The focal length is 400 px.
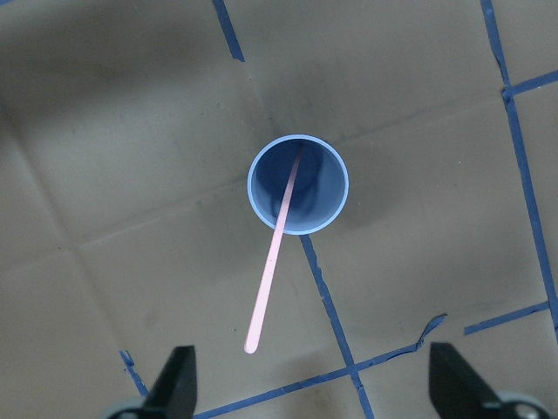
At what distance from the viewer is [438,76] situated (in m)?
0.396

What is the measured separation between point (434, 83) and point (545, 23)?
0.389 ft

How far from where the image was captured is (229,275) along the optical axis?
44.0 centimetres

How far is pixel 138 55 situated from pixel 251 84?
11.2 cm

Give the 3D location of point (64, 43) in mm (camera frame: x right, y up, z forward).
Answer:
(-211, 157, 384)

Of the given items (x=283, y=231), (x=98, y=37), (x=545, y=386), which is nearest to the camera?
(x=283, y=231)

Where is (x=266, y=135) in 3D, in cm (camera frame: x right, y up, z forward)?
(-1.8, 7.2, 40.7)

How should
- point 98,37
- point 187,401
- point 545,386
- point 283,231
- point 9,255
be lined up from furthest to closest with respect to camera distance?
1. point 545,386
2. point 9,255
3. point 98,37
4. point 283,231
5. point 187,401

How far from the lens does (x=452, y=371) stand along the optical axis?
126mm

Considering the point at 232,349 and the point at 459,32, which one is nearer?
the point at 459,32

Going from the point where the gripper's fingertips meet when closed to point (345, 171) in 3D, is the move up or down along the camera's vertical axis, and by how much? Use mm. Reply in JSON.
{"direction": "up", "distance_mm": 88}

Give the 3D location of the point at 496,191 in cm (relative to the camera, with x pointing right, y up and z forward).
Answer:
(22.4, 1.6, 42.4)

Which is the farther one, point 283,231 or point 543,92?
point 543,92

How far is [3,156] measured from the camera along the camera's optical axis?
408mm

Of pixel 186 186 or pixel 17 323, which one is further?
pixel 17 323

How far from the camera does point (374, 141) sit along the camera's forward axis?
41.0cm

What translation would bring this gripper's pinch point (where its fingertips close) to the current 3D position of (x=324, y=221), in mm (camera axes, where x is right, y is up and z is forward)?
(22, 49, 164)

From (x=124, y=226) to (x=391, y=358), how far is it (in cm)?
33.4

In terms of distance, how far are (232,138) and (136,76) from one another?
109mm

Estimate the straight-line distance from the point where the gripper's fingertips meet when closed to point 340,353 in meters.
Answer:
0.328

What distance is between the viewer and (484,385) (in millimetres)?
117

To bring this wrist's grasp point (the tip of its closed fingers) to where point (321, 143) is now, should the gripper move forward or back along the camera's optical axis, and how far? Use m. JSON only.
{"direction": "forward", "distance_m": 0.144}

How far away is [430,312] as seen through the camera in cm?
45.4

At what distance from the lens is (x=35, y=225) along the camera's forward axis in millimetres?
424

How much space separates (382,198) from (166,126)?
23.4 cm

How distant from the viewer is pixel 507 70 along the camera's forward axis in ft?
1.300

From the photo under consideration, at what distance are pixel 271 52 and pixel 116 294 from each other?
0.305m
